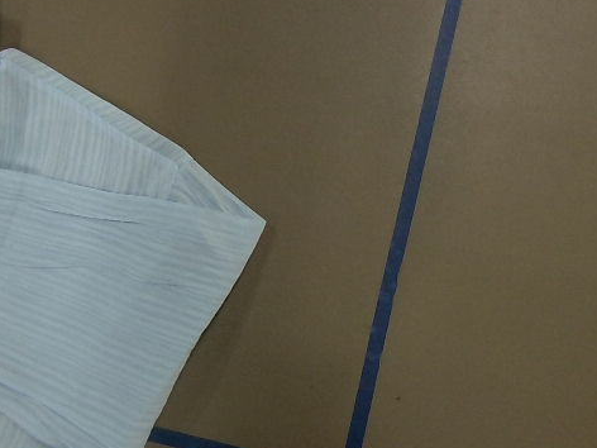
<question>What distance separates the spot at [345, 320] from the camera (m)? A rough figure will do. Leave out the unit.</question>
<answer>0.37</answer>
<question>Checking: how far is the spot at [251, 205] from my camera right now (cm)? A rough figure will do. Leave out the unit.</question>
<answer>38</answer>
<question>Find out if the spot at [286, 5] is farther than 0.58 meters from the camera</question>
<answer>no</answer>
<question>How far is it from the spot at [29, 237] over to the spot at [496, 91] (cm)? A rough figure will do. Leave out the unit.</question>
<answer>32</answer>
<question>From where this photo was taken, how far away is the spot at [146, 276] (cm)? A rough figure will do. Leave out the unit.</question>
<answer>37</answer>
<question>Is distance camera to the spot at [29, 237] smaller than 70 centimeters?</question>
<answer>yes</answer>
